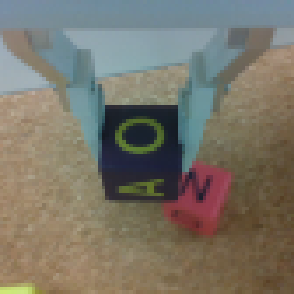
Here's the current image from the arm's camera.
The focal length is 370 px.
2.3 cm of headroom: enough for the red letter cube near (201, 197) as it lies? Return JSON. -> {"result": false}
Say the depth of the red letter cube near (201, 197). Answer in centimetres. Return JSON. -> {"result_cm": 22.5}
